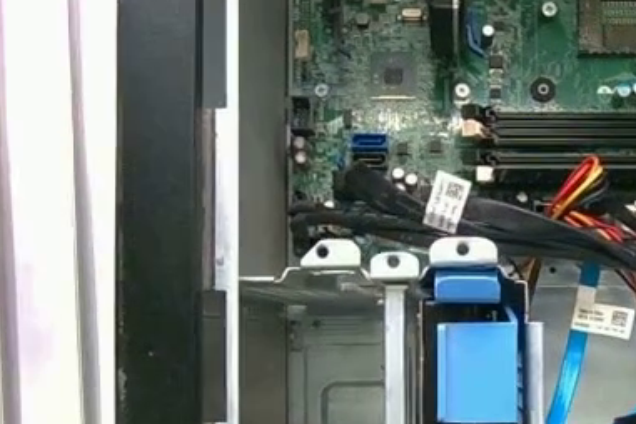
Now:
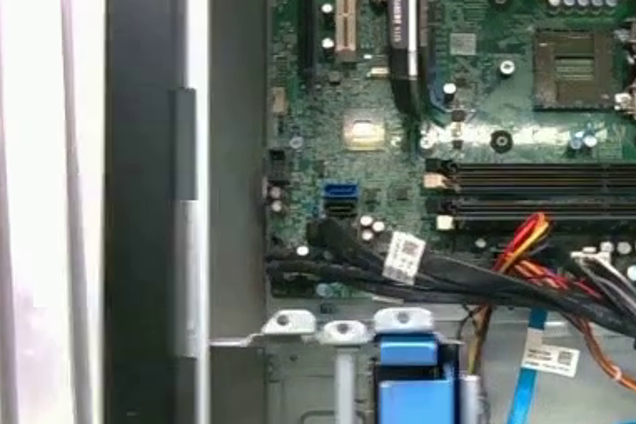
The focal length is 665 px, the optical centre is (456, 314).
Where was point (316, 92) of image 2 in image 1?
[343, 36]
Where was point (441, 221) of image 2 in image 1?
[481, 171]
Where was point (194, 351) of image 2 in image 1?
[223, 284]
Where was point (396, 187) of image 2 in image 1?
[428, 139]
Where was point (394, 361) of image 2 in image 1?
[452, 298]
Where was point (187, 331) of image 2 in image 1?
[215, 261]
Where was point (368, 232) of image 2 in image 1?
[400, 185]
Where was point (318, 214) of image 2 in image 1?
[344, 167]
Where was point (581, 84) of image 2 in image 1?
[629, 28]
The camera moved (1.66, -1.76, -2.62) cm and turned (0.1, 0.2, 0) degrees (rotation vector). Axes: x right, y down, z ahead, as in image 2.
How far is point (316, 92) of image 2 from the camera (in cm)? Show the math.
Match in image 1: (343, 36)
Lens distortion: small
Corrected for the turn = (343, 36) rotated by (-0.1, -0.2, 0) degrees = (341, 37)
Disparity in y = 37 - 92 = -55 px
Pixels from centre = 37 - 314 = -277 px
Depth = (focal length * move down - pixels from centre * move ahead) / disparity = (665 * (-1.76) - (-277) * (-2.62)) / (-55) = (-1170.4 - 725.74) / (-55) = -1896.14 / (-55) = 34.5 cm
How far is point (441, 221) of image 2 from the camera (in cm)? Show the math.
Match in image 1: (481, 171)
Lens distortion: small
Corrected for the turn = (481, 171) rotated by (-0.1, -0.2, 0) degrees = (479, 172)
Disparity in y = 172 - 221 = -49 px
Pixels from centre = 172 - 314 = -142 px
Depth = (focal length * move down - pixels from centre * move ahead) / disparity = (665 * (-1.76) - (-142) * (-2.62)) / (-49) = (-1170.4 - 372.04) / (-49) = -1542.44 / (-49) = 31.5 cm
